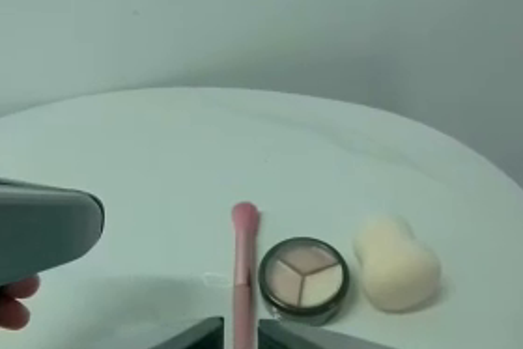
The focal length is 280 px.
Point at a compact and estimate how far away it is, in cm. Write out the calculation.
Location: (307, 273)
Edges: (258, 278), (348, 278)
Size in the image = 348 - 258 = 90 px
True size ~ 4.8 cm
Depth = focal length * true size / size in the image = 280 * 4.8 / 90 = 14.9 cm
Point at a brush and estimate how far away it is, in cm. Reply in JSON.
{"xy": [243, 273], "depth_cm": 16.4}
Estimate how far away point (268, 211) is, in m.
0.21
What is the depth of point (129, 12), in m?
0.39
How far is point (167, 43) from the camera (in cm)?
42.0
